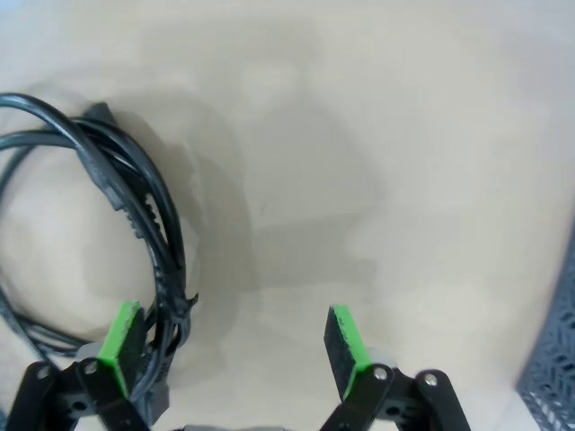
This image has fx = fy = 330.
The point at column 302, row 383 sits 0.187 m from the camera.
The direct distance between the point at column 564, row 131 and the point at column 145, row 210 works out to 0.244 m.
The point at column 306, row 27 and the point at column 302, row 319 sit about 0.144 m from each other.
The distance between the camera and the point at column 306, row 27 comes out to 0.124 m.
